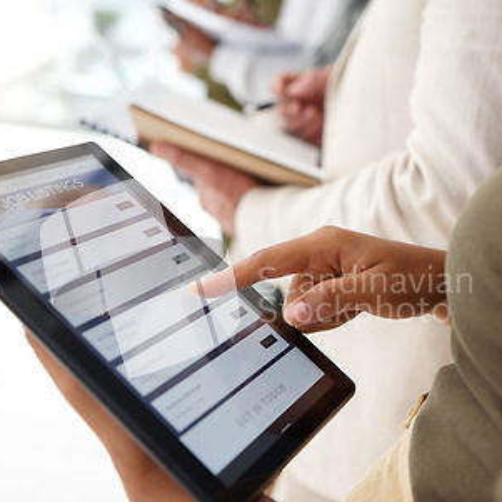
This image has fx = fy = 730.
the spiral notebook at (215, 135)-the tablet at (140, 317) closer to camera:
the tablet
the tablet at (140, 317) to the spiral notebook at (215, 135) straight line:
23.9 centimetres
